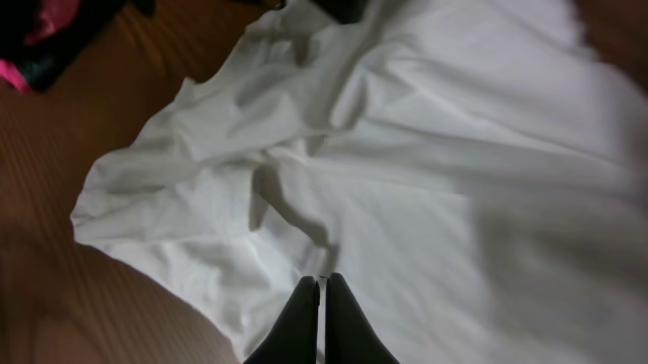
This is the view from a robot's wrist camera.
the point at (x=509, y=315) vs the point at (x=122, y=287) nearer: The point at (x=509, y=315).
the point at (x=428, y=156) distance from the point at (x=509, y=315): 10.2 centimetres.
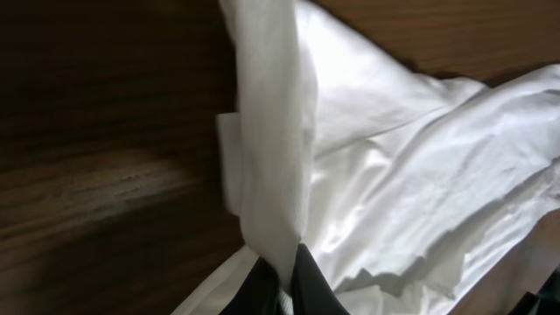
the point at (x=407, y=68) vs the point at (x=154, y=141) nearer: The point at (x=154, y=141).
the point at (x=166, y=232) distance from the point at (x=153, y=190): 2.0 centimetres.
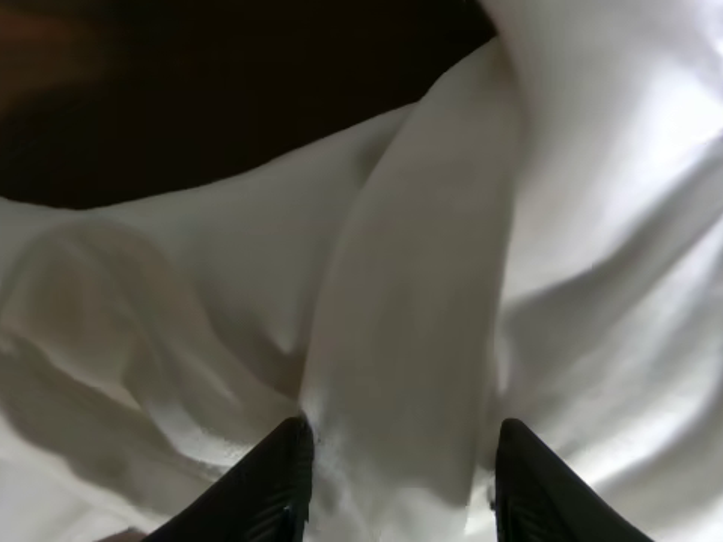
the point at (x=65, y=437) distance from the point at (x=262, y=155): 7.4 centimetres.
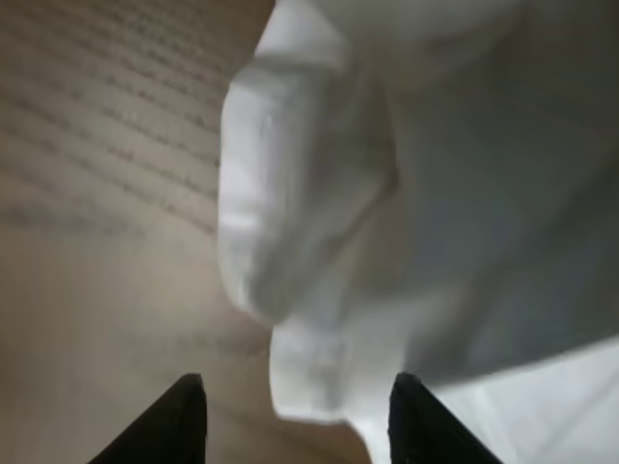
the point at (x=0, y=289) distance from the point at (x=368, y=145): 12.4 centimetres.
